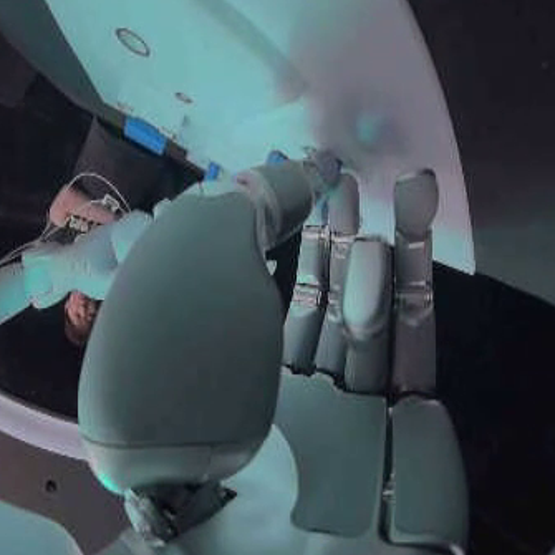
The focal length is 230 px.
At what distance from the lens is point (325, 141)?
117 mm

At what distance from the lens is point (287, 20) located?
55 mm

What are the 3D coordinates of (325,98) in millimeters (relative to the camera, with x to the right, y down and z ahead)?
(22, -63, 86)

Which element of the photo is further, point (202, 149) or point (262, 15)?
point (202, 149)

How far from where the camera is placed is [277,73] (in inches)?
2.93

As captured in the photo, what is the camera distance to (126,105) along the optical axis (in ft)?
0.52

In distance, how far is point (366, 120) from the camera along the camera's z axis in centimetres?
8.6

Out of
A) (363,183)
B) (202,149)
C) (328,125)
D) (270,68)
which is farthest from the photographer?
(202,149)

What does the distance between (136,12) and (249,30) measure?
5.4cm

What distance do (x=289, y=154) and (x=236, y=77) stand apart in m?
0.07

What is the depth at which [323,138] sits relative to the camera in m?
0.12

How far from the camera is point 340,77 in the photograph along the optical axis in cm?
7.1

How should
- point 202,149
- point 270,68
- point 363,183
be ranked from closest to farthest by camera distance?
1. point 270,68
2. point 363,183
3. point 202,149

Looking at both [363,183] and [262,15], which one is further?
[363,183]

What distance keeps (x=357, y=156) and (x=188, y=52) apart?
0.10 metres

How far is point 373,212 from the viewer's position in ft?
0.61

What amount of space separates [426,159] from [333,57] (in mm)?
61

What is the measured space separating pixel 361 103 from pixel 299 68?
29mm

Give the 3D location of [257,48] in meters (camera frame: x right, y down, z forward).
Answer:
(-0.007, -0.069, 0.067)

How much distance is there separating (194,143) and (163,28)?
7.40 inches

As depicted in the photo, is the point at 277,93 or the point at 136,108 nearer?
the point at 277,93

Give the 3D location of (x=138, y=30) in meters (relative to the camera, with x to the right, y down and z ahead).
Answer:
(-0.067, -0.094, 0.067)

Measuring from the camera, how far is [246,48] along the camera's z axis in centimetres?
6.6
